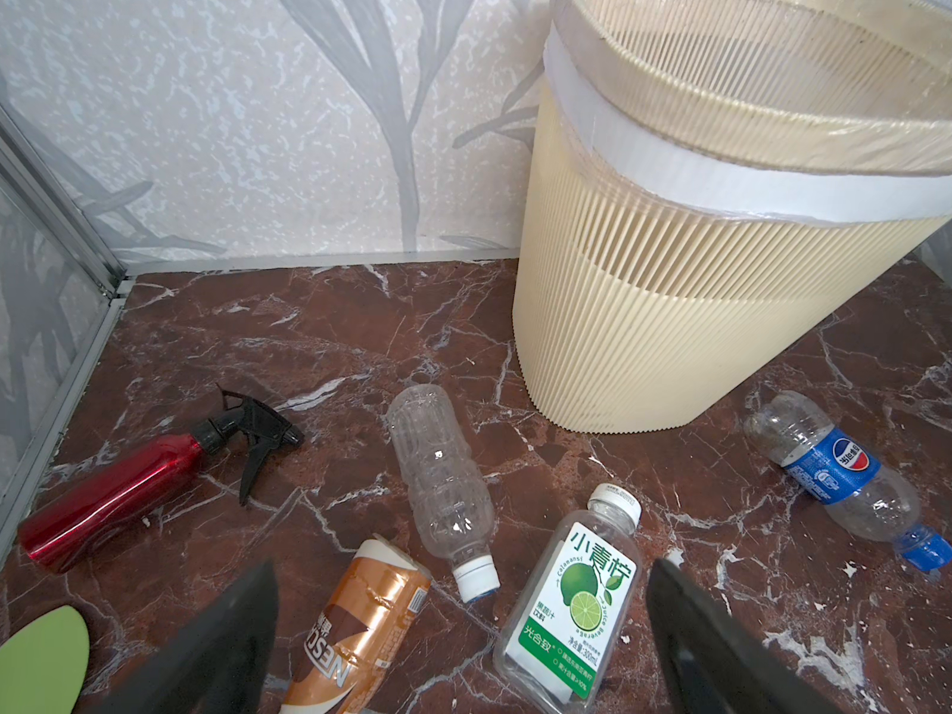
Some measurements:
Input: If you removed whichever of the brown coffee bottle at pixel (369,624) or the lime-label bottle at pixel (573,595) is further right in the image, which would remain?
(A) the lime-label bottle
(B) the brown coffee bottle
Output: (B)
Input: Would you need to subtract from the blue-label bottle at pixel (832,471)'s x-coordinate to reach the centre's x?
(A) yes
(B) no
Output: (A)
Input: To get the brown coffee bottle at pixel (369,624) sliding toward the lime-label bottle at pixel (573,595), which side of it do I hit, right or left, camera view?
(A) right
(B) left
Output: (B)
